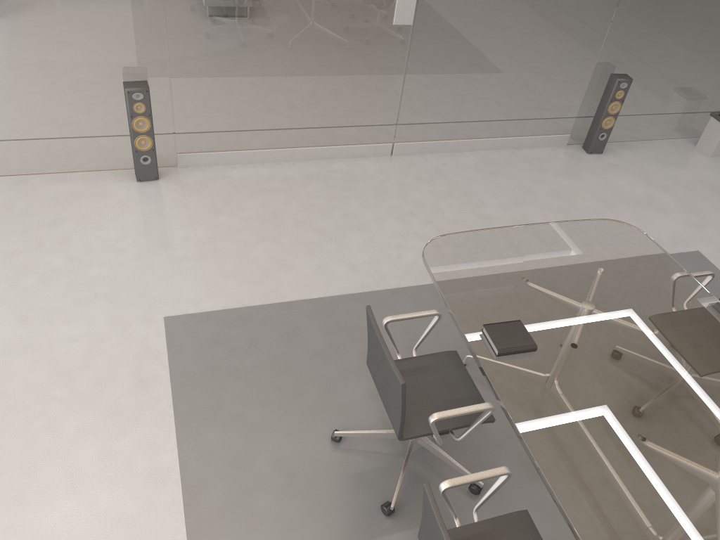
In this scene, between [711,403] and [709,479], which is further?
[711,403]

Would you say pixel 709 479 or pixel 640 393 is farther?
pixel 640 393

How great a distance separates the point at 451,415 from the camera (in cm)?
239

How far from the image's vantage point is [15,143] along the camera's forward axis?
4.20 meters

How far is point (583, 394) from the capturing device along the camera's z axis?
2448mm

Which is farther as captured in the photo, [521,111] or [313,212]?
[521,111]

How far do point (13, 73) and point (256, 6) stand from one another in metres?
1.59

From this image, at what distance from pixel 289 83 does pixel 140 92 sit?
3.39ft

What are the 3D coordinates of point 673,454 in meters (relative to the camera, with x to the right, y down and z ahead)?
(1.15, 0.67, 2.28)

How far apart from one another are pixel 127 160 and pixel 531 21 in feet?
10.5

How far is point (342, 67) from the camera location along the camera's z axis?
4.54 metres

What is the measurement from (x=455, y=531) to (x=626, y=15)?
4.41 m

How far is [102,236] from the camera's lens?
13.0ft

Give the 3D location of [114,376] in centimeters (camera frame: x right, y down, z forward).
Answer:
(-124, 54, 314)

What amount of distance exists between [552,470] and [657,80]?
4551 millimetres

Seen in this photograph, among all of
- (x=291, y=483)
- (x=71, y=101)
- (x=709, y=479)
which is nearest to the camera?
(x=709, y=479)

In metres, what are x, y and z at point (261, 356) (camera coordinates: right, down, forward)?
(-0.53, 0.46, 3.35)

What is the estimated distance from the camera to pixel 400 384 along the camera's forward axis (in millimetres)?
2297

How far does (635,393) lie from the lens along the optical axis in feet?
8.16

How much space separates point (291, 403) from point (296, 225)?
4.96 ft

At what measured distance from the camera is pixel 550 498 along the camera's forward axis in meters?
2.90

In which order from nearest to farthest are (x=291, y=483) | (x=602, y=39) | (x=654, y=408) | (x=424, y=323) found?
(x=654, y=408), (x=291, y=483), (x=424, y=323), (x=602, y=39)

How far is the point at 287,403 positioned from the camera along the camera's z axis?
3136mm
